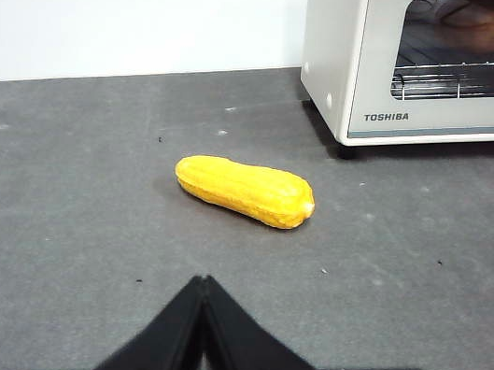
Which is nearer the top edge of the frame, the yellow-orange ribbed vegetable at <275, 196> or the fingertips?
the yellow-orange ribbed vegetable at <275, 196>
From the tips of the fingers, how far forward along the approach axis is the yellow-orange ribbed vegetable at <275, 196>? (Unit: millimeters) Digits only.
204
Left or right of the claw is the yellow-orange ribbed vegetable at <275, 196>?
right
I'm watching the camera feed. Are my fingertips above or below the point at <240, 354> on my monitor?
above
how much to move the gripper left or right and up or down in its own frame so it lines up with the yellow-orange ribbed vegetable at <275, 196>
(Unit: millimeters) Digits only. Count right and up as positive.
[55, -38]
